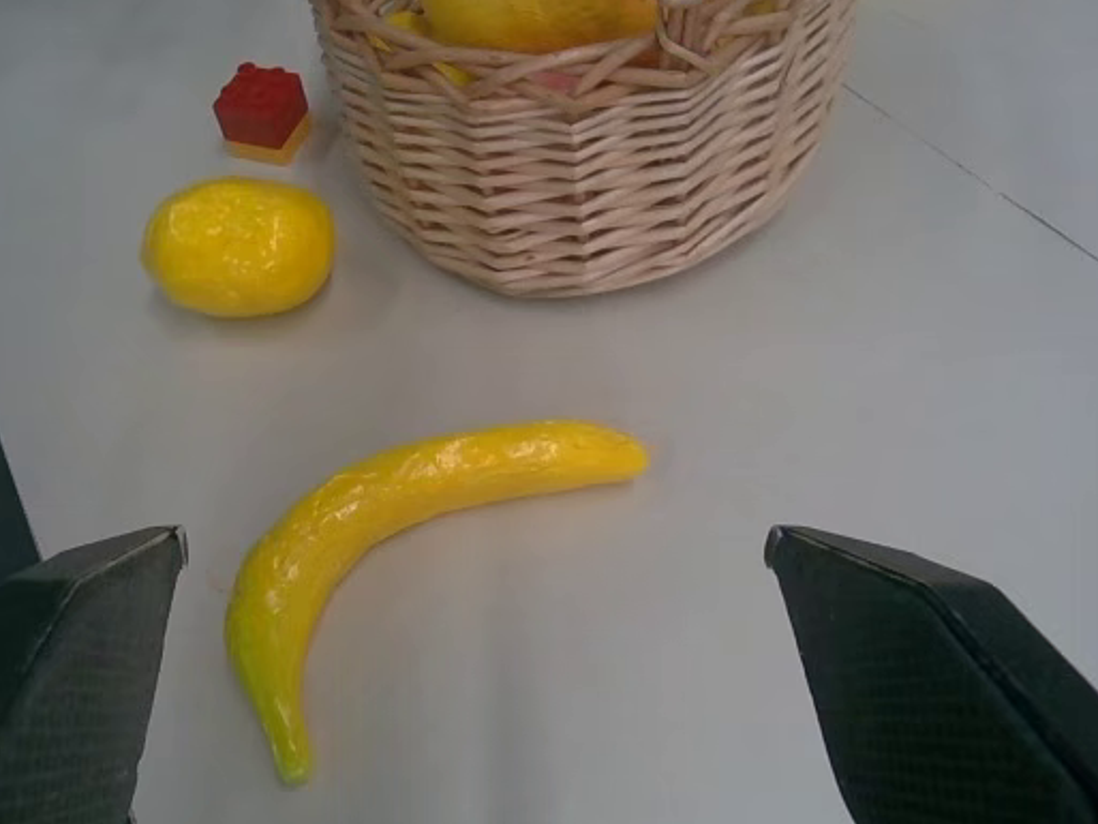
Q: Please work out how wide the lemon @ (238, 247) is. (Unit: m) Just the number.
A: 0.070
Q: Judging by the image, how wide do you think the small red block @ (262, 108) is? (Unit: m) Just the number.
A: 0.040
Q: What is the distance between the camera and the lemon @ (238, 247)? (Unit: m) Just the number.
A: 0.309
